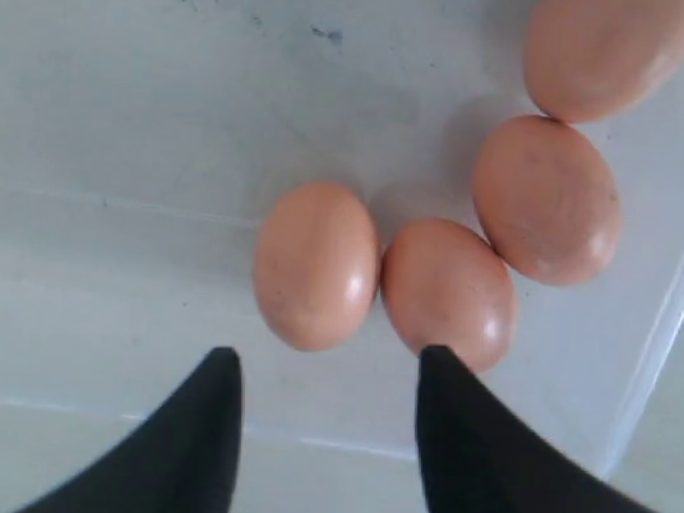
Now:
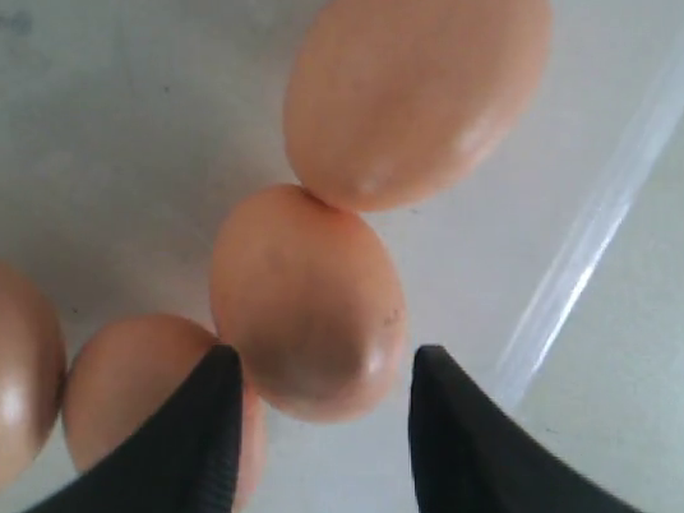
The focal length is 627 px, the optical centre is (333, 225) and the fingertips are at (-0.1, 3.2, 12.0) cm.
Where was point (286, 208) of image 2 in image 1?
[531, 124]
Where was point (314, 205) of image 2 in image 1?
[549, 122]
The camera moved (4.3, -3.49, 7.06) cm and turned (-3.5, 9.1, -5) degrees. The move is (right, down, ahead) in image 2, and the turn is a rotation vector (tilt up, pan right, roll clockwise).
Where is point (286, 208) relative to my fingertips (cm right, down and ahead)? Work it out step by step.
Match in image 1: (531, 124)
Lens distortion: small
With the camera's turn undone = (531, 124) rotated by (3.5, -9.1, 5) degrees = (437, 102)
Parallax in x = 437 - 286 = 151 px
Pixels from centre = 437 - 333 = 104 px
Depth = (focal length * move right - pixels from centre * move ahead) / parallax = (627 * 4.3 - 104 * 7.06) / 151 = (2696.1 - 734.24) / 151 = 1961.86 / 151 = 13.0 cm
Right of the camera = (x - centre x) * depth / focal length = (286 - 333) * 13.0 / 627 = -1.0 cm
Down from the camera = (y - centre y) * depth / focal length = (208 - 225) * 13.0 / 627 = -0.4 cm
From the fingertips = (right, down, depth) - fingertips = (-1.0, -0.4, 13.0) - (-0.1, 3.2, 12.0) = (-0.9, -3.6, 1.0) cm
Between the fingers? no
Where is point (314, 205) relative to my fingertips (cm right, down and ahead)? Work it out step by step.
Match in image 1: (549, 122)
Lens distortion: small
With the camera's turn undone = (549, 122) rotated by (3.5, -9.1, 5) degrees = (454, 102)
Parallax in x = 454 - 314 = 140 px
Pixels from centre = 454 - 333 = 121 px
Depth = (focal length * move right - pixels from centre * move ahead) / parallax = (627 * 4.3 - 121 * 7.06) / 140 = (2696.1 - 854.26) / 140 = 1841.84 / 140 = 13.2 cm
Right of the camera = (x - centre x) * depth / focal length = (314 - 333) * 13.2 / 627 = -0.4 cm
Down from the camera = (y - centre y) * depth / focal length = (205 - 225) * 13.2 / 627 = -0.4 cm
From the fingertips = (right, down, depth) - fingertips = (-0.4, -0.4, 13.2) - (-0.1, 3.2, 12.0) = (-0.3, -3.6, 1.2) cm
Between the fingers? no
